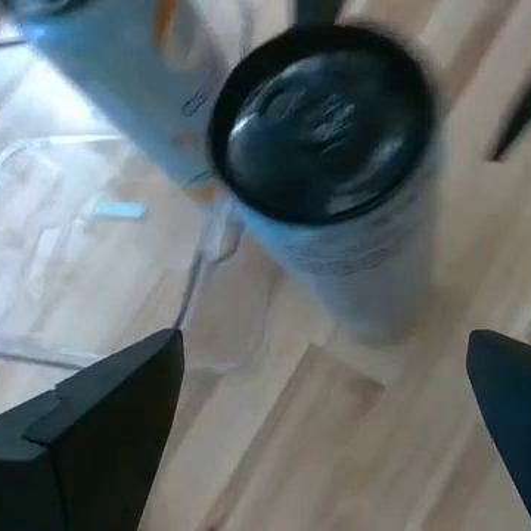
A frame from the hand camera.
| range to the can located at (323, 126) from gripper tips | 2 inches |
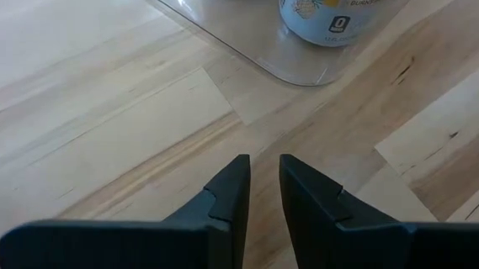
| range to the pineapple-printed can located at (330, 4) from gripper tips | 3 inches |
